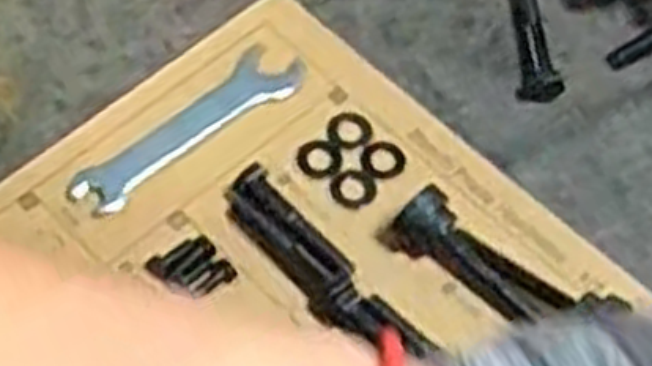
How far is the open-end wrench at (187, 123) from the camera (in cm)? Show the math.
Opposite edges: (82, 202), (292, 62)
True size parallel to the image plane ≈ 10.7 cm
Size in pixels = √((292 - 82)² + (202 - 62)²) = 252 px
Focal length ≈ 1180 px
Depth = focal length · true size / size in pixels = 1180 · 10.7 / 252 = 50.1 cm
